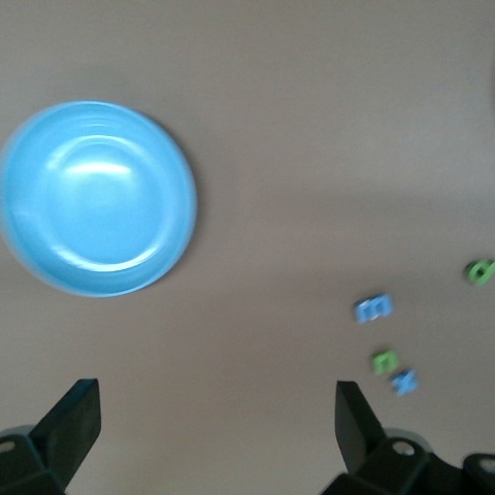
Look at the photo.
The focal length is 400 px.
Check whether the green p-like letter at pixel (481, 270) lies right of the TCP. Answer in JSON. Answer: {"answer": true}
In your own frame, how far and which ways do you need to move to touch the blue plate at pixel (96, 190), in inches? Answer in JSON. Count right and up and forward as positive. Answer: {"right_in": -5.7, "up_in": 4.1, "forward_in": 10.6}
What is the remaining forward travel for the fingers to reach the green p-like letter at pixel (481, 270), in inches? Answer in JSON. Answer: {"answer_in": 11.7}
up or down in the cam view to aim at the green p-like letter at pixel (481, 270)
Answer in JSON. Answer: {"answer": "up"}
